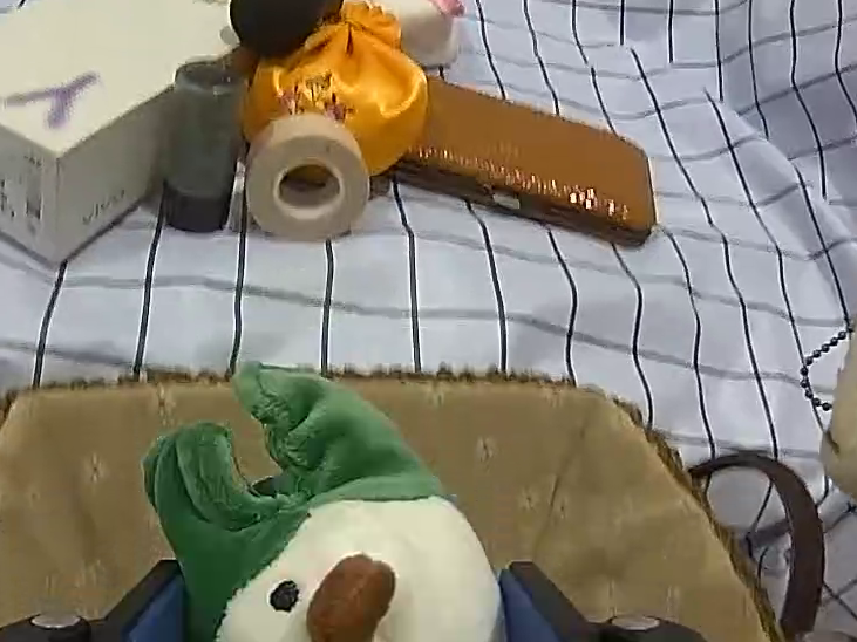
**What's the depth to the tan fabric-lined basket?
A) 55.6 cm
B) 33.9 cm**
B

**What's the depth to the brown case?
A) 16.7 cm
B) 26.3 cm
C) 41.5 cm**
C

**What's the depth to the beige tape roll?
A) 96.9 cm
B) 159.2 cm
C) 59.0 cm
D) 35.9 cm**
D

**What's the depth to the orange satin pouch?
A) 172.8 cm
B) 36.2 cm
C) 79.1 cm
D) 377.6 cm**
B

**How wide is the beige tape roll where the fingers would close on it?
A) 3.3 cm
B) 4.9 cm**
B

